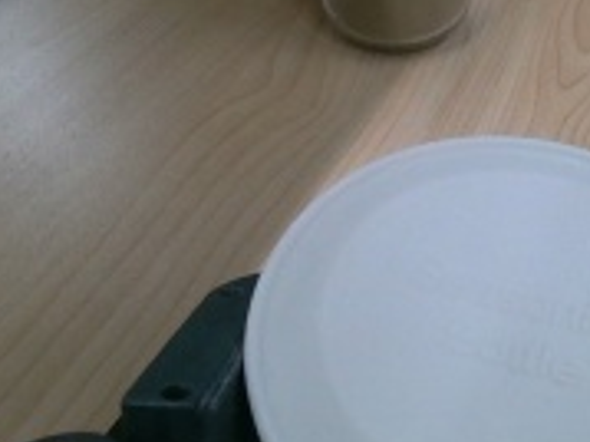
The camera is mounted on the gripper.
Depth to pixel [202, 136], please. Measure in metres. approximately 0.447 metres
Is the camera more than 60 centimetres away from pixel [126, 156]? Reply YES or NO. NO
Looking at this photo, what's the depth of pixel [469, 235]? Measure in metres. approximately 0.091 metres
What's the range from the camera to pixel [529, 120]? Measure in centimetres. approximately 43.1 centimetres
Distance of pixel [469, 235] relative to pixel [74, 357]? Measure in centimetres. approximately 29.4 centimetres
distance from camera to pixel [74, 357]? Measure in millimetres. approximately 350 millimetres
